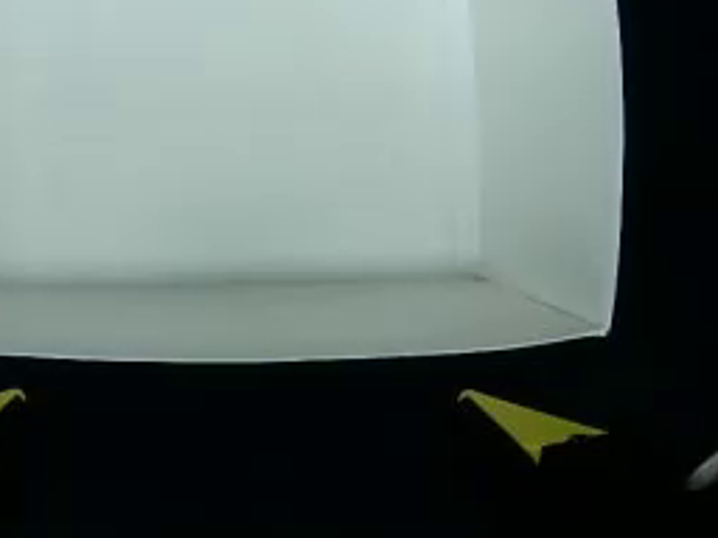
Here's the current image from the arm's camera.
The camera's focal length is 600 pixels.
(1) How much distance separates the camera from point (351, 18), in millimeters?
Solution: 333 millimeters
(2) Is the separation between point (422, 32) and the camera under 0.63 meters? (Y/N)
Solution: Y
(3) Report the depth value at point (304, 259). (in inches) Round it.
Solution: 14 inches
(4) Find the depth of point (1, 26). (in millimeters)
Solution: 290 millimeters
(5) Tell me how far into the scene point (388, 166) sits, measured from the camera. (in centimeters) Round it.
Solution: 35 centimeters
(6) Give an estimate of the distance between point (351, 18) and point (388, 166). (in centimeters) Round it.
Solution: 9 centimeters
